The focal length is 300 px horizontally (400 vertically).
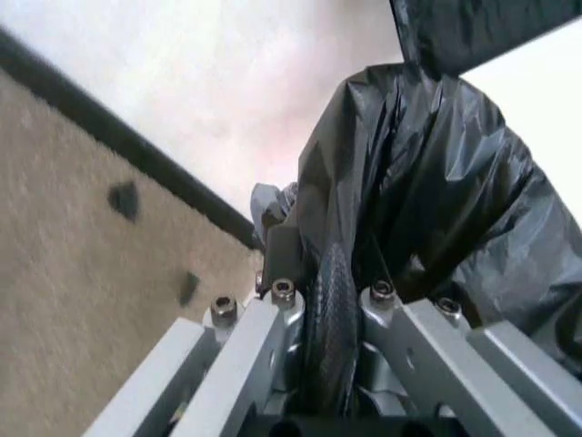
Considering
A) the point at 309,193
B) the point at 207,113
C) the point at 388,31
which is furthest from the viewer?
the point at 207,113

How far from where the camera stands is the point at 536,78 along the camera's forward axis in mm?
310

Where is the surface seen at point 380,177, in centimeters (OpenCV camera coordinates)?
(4.1, -1.4, 13.0)

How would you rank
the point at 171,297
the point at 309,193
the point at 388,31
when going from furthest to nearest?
the point at 171,297, the point at 388,31, the point at 309,193

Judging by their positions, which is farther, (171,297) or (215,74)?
(171,297)

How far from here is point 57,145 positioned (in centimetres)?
36.4

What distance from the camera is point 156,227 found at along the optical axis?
17.99 inches

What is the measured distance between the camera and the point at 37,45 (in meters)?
0.313

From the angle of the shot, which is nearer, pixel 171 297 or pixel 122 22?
pixel 122 22

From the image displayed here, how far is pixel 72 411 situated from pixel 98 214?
182mm

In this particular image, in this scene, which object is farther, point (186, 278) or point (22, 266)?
point (186, 278)

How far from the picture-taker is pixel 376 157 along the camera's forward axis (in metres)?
0.124

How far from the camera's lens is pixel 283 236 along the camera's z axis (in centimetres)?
11.6

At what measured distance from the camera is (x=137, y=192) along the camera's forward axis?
1.441 feet

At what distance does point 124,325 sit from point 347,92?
406mm

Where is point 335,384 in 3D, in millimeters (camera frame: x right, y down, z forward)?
(14, 36, 86)

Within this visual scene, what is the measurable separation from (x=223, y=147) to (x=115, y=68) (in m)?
0.142

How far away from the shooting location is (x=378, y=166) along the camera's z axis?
0.419 feet

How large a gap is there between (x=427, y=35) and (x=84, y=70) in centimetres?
35.9

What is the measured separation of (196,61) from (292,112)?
11.8cm

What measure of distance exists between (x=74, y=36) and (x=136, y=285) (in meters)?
0.246

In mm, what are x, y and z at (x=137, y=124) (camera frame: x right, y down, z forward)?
(-199, -94, 384)

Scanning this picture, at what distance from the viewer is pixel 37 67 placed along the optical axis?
0.329m
